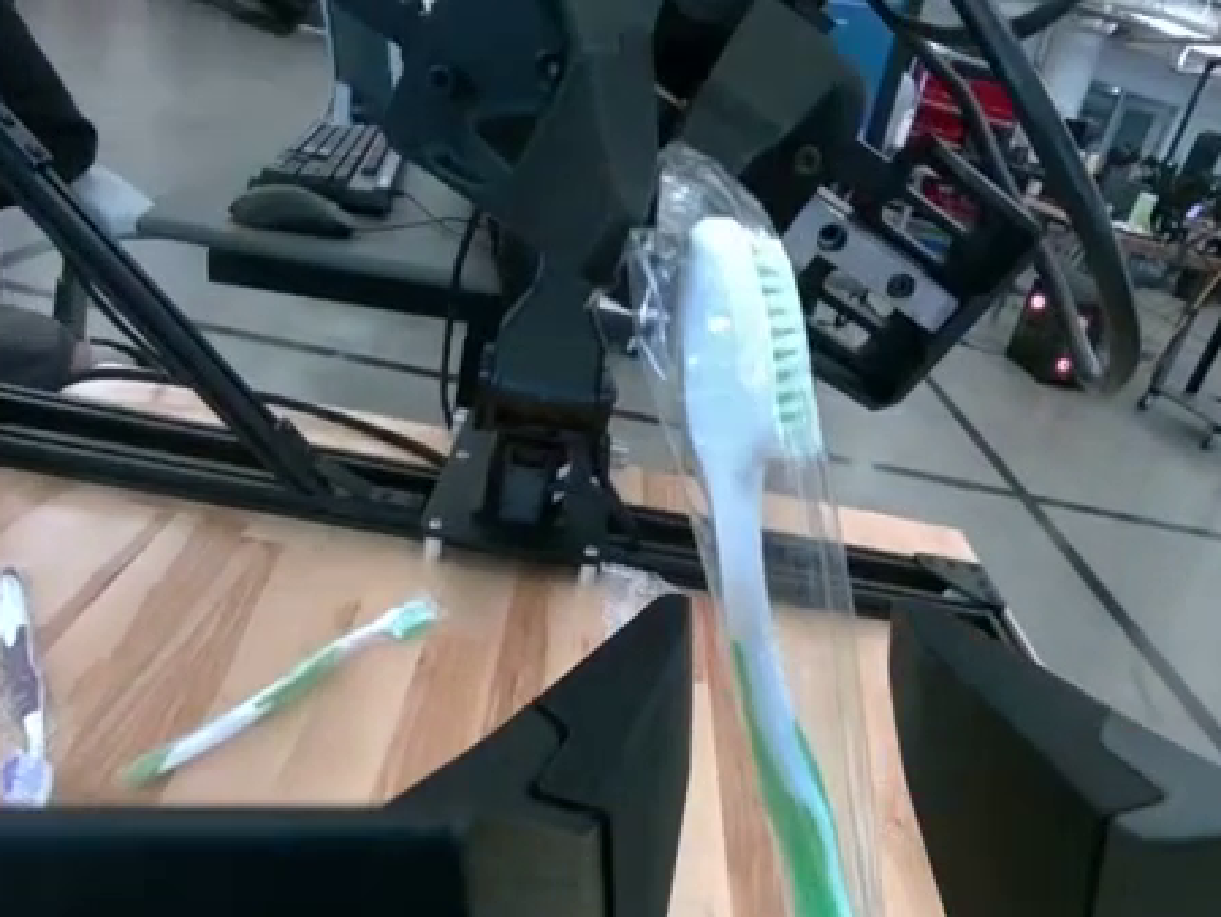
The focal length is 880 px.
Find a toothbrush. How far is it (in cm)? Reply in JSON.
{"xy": [411, 617], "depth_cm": 52.9}
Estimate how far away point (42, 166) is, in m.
0.494
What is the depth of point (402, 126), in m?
0.155
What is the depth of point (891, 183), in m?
0.188
